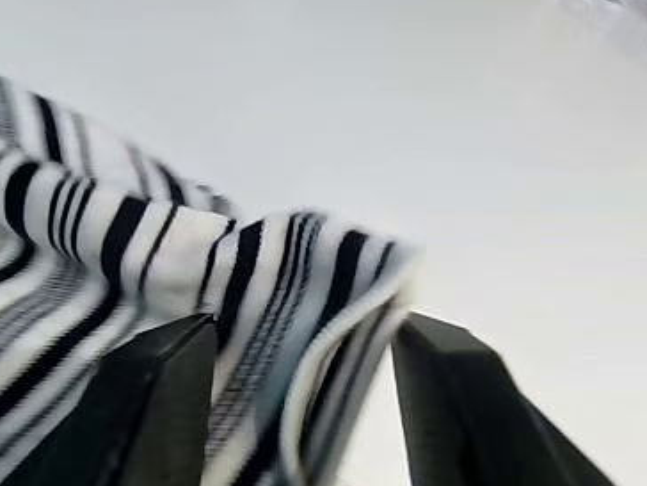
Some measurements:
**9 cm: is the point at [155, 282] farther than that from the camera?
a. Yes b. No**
a

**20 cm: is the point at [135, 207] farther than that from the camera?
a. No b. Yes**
a

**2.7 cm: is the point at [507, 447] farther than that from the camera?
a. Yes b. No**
a

